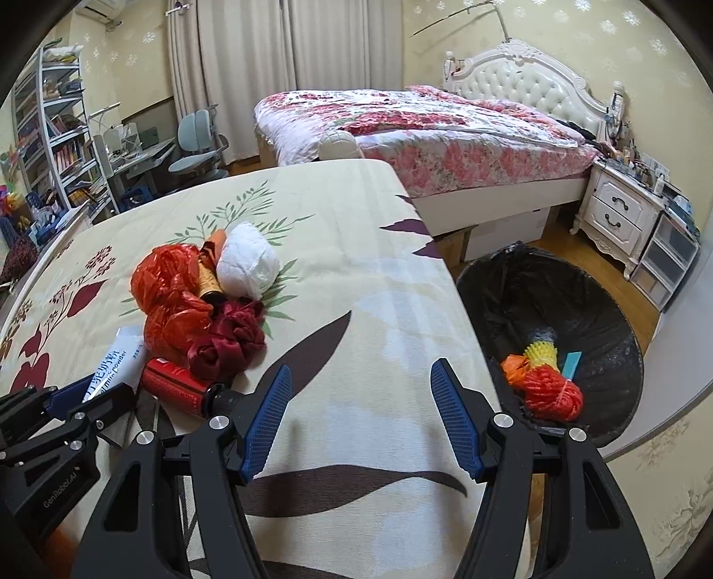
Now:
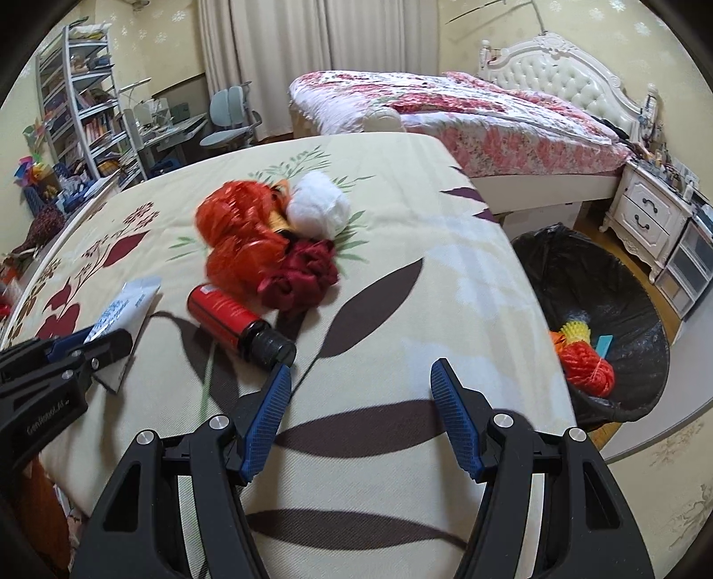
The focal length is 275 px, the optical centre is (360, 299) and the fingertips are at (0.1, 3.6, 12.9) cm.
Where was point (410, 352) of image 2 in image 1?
[330, 417]
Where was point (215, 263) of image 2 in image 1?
[150, 332]
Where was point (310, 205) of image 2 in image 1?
[235, 265]
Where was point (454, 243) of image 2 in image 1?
[387, 290]
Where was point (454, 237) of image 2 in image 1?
[388, 282]
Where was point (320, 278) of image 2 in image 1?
[245, 345]
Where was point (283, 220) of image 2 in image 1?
[213, 279]
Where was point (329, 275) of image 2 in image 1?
[254, 341]
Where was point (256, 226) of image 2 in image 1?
[182, 294]
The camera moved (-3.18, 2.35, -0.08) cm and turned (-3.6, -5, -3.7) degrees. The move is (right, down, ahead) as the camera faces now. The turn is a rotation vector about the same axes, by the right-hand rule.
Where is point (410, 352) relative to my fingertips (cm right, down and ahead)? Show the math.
In image 1: (330, 417)
Lens distortion: small
Without the rotation = (330, 417) rotated by (3.6, 5, 3.7) degrees = (348, 395)
Disparity in x = 348 − 410 = -62 px
Pixels from centre = 348 − 360 = -12 px
Depth = (focal length × move right − pixels from centre × move ahead) / disparity = (275 × (-3.18) − (-12) × (-0.08)) / (-62) = (-874.5 − 0.96) / (-62) = -875.46 / (-62) = 14.1 cm
Right of the camera = (x − centre x) × depth / focal length = (410 − 360) × 14.1 / 275 = 2.6 cm
Down from the camera = (y − centre y) × depth / focal length = (352 − 299) × 14.1 / 275 = 2.7 cm
From the fingertips = (right, down, depth) − fingertips = (2.6, 2.7, 14.1) − (0.1, 3.6, 12.9) = (2.5, -0.9, 1.2) cm
Is that point where the fingertips would close? maybe
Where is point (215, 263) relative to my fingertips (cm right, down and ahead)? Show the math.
In image 1: (150, 332)
Lens distortion: too large to triangulate
Depth by eye ≈ 13.8 cm
Right of the camera ≈ -8.1 cm
Down from the camera ≈ -2.0 cm
From the fingertips = (right, down, depth) − fingertips = (-8.1, -2.0, 13.8) − (0.1, 3.6, 12.9) = (-8.2, -5.6, 0.9) cm
Is that point where the fingertips would close? no
